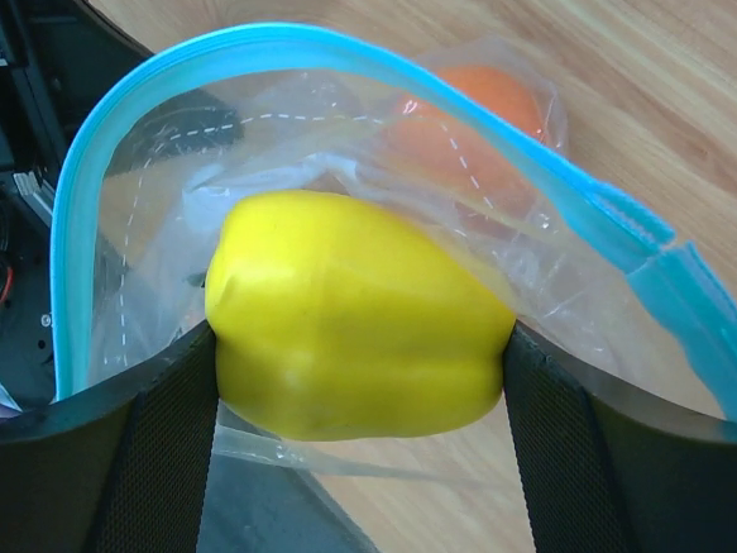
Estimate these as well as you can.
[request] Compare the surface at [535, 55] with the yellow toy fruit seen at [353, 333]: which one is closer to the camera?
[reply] the yellow toy fruit seen at [353, 333]
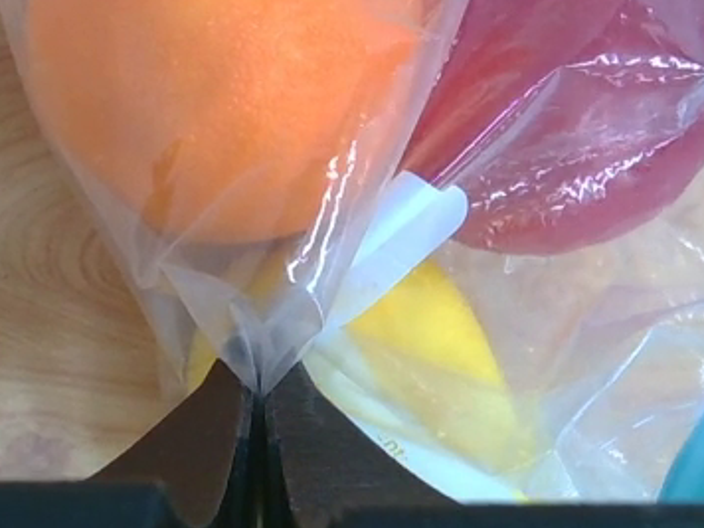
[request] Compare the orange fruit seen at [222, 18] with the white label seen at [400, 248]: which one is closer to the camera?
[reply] the orange fruit
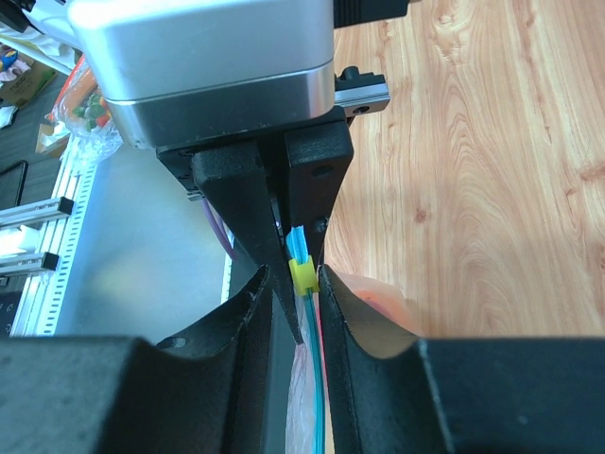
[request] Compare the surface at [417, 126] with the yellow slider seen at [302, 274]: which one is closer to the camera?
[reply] the yellow slider seen at [302, 274]
